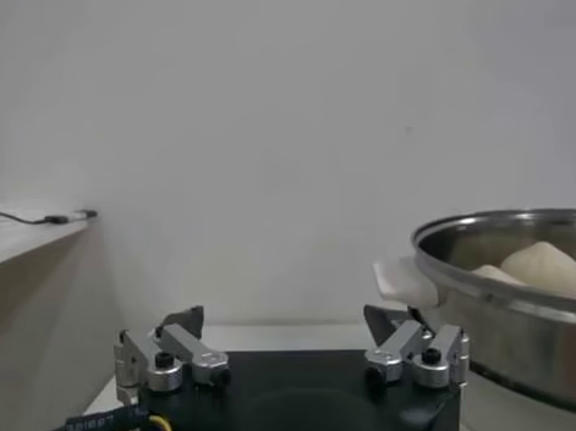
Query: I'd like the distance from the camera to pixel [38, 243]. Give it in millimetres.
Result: Close to 567 mm.
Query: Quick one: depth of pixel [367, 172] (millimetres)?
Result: It's roughly 666 mm from the lens.
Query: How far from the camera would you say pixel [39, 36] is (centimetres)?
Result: Estimated at 65.5 cm.
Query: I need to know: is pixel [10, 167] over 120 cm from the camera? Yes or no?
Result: No.
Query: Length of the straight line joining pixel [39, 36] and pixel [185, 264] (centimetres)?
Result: I'd say 46.2 cm.
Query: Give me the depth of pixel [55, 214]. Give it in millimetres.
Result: Roughly 707 mm.
